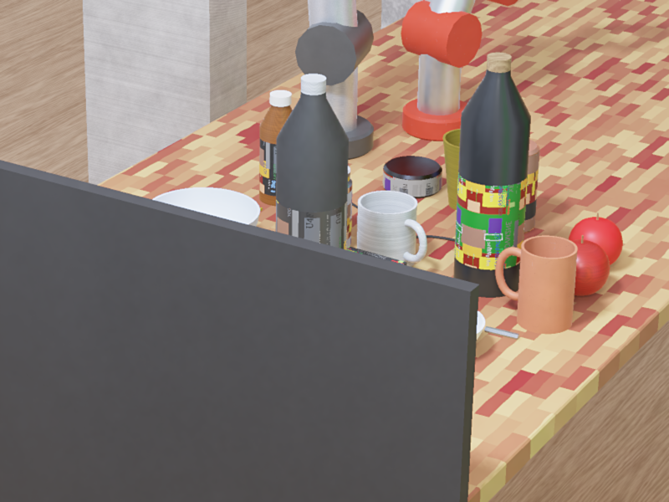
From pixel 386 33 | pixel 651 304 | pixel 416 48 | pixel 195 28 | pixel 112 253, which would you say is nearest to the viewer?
pixel 112 253

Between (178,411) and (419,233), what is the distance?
0.50 meters

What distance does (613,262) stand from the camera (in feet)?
8.88

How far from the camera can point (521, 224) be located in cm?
261.5

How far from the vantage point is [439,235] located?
2809mm

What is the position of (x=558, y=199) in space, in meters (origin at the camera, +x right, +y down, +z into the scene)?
(0.319, -0.073, 2.930)

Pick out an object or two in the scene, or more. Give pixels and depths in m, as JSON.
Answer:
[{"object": "bottle", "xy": [492, 180], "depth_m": 2.567}]

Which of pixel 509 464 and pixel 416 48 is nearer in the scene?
pixel 509 464

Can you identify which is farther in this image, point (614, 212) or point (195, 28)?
point (195, 28)

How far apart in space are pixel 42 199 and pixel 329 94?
2.701 ft

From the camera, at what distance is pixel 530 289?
2.53 m

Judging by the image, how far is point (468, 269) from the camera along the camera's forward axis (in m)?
2.63

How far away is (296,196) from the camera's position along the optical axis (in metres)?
2.48

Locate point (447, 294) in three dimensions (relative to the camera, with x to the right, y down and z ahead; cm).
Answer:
(11.3, 4.4, 205.2)

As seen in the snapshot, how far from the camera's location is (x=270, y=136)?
284.9cm

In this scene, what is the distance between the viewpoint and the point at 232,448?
7.461 feet

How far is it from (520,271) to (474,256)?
93 millimetres

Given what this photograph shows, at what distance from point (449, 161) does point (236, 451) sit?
2.400 ft
